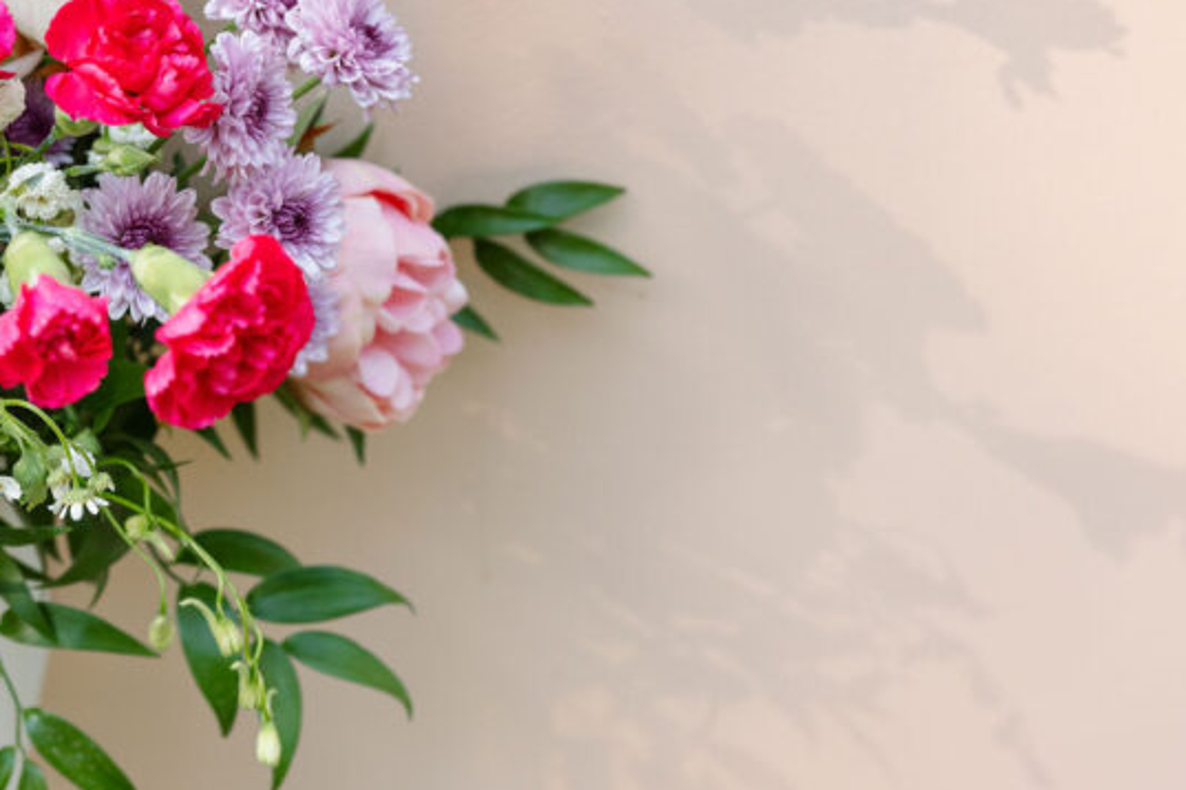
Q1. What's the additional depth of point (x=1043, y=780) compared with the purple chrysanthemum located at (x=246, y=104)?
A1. I'd say 0.239 m.

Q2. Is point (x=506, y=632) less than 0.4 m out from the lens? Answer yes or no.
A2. No.

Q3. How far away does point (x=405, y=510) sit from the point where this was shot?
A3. That's 0.758 m.

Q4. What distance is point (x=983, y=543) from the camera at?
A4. 0.775 m.

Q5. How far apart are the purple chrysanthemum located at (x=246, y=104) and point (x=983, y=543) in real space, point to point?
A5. roughly 0.344 m

